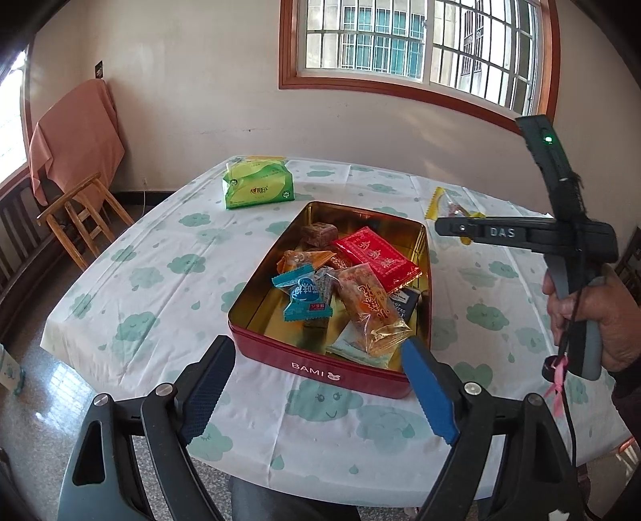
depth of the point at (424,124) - 101.6 cm.
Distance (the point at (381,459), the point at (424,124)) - 134.0 cm.
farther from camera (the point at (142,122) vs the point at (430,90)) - The point at (142,122).
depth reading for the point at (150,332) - 23.5 cm.
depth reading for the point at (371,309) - 22.5 cm.
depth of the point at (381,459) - 15.7 cm.
